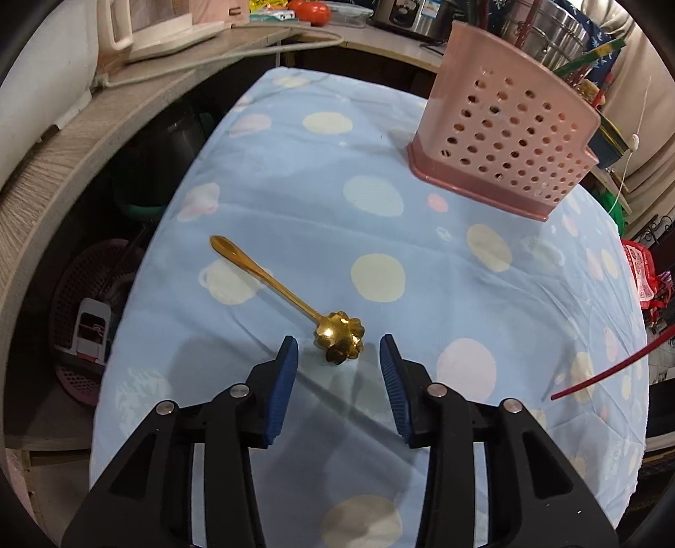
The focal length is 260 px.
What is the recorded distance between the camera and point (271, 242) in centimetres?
16.1

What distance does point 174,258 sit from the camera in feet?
0.480

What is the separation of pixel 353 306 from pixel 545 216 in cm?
25.5

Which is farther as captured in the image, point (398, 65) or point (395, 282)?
point (398, 65)

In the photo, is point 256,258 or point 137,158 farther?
point 137,158

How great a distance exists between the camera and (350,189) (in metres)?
0.192

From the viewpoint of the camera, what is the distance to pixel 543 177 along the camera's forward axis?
0.574ft

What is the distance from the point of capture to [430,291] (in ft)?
0.526

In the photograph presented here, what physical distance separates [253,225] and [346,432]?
0.452ft

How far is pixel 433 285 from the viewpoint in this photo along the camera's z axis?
0.163 meters

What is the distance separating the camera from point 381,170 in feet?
0.685

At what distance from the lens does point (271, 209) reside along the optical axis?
0.568 feet

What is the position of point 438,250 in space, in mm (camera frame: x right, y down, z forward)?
(72, -16, 176)

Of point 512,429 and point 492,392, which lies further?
point 492,392

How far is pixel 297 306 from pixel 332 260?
0.037 meters

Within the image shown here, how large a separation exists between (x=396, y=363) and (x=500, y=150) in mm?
190

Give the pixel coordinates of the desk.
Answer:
(422, 235)

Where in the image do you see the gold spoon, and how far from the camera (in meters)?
[295, 301], 0.144 meters

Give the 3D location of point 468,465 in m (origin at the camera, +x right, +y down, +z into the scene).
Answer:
(0.033, 0.048, 0.045)
